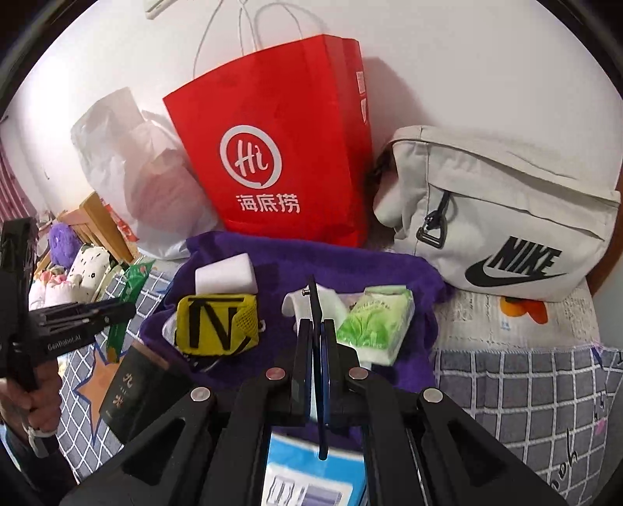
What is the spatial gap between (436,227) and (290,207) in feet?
0.562

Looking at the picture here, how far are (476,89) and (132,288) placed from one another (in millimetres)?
467

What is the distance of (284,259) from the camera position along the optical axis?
328 mm

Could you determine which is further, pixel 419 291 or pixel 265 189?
pixel 265 189

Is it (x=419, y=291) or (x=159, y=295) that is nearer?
(x=419, y=291)

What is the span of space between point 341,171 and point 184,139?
21.6cm

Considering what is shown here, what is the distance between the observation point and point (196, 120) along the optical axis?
0.738 ft

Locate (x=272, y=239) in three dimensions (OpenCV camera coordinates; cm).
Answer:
(-6.1, -3.5, 32.7)

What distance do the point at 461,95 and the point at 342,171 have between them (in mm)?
200

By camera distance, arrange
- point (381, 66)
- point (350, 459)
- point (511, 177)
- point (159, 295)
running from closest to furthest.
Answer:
1. point (350, 459)
2. point (511, 177)
3. point (381, 66)
4. point (159, 295)

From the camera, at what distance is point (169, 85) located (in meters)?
0.291

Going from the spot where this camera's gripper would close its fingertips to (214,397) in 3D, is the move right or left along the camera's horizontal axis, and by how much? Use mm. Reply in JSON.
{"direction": "left", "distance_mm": 32}

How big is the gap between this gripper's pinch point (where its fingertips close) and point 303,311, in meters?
0.069

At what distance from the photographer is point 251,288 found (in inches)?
11.42

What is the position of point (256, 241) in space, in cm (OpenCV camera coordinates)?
(-8.7, -3.3, 33.5)

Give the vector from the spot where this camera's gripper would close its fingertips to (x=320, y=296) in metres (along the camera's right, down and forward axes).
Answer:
(0.003, -0.009, 0.087)

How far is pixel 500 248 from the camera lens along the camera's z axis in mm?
191

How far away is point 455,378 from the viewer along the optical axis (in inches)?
7.41

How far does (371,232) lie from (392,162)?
0.105m

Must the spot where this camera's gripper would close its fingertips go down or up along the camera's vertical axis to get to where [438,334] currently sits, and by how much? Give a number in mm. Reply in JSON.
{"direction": "down", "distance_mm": 39}

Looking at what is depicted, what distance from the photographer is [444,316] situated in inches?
9.51

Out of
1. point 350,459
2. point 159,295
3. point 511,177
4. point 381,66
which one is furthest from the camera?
point 159,295

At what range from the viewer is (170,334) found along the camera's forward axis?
0.266 m

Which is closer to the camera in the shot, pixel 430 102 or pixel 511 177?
pixel 511 177

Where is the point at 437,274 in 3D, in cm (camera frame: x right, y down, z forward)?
(13.0, 1.0, 23.6)

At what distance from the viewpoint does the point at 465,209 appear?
0.199 metres

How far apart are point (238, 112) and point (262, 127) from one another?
0.033 meters
